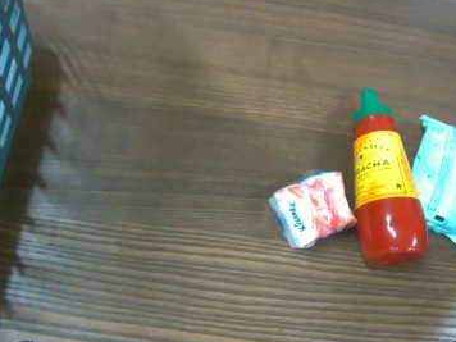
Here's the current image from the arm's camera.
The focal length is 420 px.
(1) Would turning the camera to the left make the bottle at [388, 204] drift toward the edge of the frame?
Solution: yes
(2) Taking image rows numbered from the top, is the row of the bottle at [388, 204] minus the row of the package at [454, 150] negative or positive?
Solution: positive
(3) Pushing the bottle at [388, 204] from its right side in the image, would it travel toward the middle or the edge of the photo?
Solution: the middle
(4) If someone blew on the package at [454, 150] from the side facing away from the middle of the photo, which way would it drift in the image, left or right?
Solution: left
